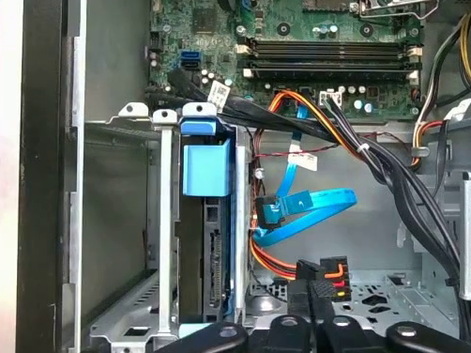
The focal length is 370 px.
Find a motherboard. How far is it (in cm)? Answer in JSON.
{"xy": [259, 14], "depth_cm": 33.3}
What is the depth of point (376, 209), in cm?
35.0
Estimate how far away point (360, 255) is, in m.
0.348
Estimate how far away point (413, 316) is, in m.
0.261
